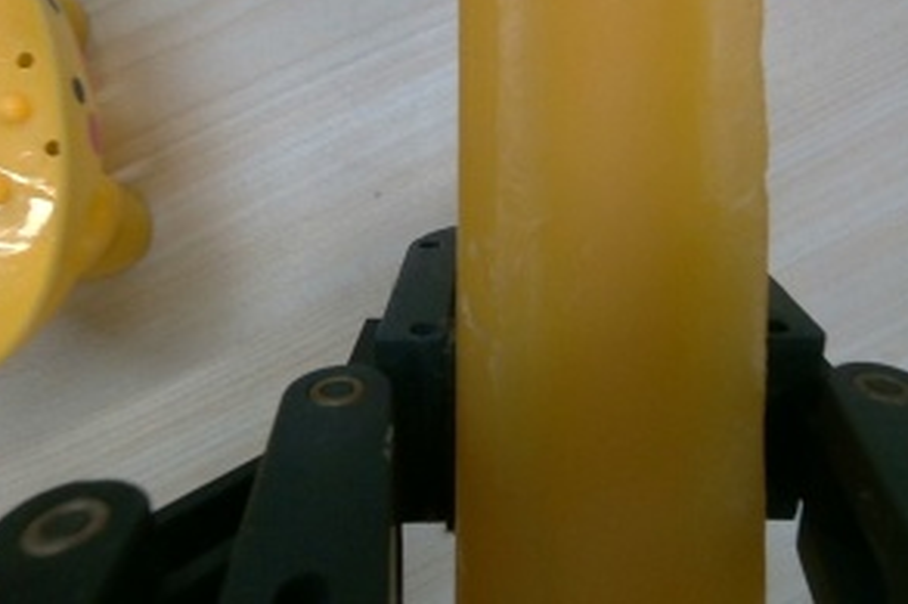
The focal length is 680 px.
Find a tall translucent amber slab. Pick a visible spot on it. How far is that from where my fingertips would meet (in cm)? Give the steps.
Where the fingertips would meet: at (572, 277), depth ≈ 11.4 cm
Tall translucent amber slab: at (612, 103), depth ≈ 6.4 cm
Forward = object depth − fingertip depth = 6.4 − 11.4 = -5.0 cm
Right of the fingertips ≈ 0.0 cm
Down from the fingertips ≈ -2.0 cm
Distance = √(forward² + right² + down²) = √((-5.0)² + 0.0² + (-2.0)²) = 5.4 cm
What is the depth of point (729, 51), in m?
0.066
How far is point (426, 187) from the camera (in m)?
0.204
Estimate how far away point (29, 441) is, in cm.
18.6
